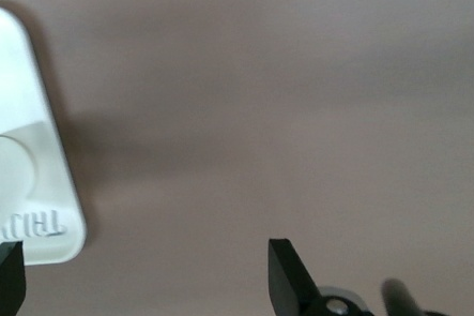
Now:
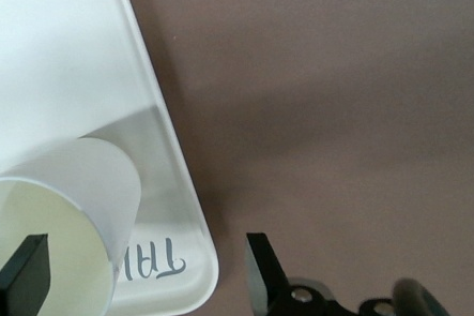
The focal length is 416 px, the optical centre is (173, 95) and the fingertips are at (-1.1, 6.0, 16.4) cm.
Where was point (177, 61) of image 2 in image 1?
[64, 90]
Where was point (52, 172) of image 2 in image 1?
out of view
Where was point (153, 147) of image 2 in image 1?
[45, 147]
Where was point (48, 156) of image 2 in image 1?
out of view
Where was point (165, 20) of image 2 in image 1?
[57, 62]
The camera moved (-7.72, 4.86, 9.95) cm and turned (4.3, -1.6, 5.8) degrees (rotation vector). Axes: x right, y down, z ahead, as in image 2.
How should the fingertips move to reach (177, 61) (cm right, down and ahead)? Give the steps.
Match in image 1: (64, 90)
Lens distortion: small
With the camera's turn undone = (64, 90) rotated by (-4.3, 1.6, -5.8) degrees = (78, 132)
Disparity in x = 78 - 177 = -99 px
Pixels from centre = 78 - 173 = -95 px
Depth = (focal length · move right - pixels from centre · move ahead) / disparity = (416 · (-7.72) - (-95) · 9.95) / (-99) = (-3211.52 - (-945.25)) / (-99) = -2266.27 / (-99) = 22.9 cm
Right of the camera = (x - centre x) · depth / focal length = (177 - 173) · 22.9 / 416 = 0.2 cm
Down from the camera = (y - centre y) · depth / focal length = (61 - 95) · 22.9 / 416 = -1.9 cm
From the fingertips = (right, down, depth) - fingertips = (0.2, -1.9, 22.9) - (-1.1, 6.0, 16.4) = (1.3, -7.9, 6.5) cm
Would closing now pinch that exact spot? no
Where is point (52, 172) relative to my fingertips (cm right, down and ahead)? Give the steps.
Match in image 1: out of view, so can't triangulate
Depth by eye ≈ 16.9 cm
Right of the camera = (x - centre x) · depth / focal length = (52 - 173) · 16.9 / 416 = -4.9 cm
Down from the camera = (y - centre y) · depth / focal length = (172 - 95) · 16.9 / 416 = 3.1 cm
From the fingertips = (right, down, depth) - fingertips = (-4.9, 3.1, 16.9) - (-1.1, 6.0, 16.4) = (-3.8, -2.9, 0.5) cm
Would closing now pinch that exact spot? no
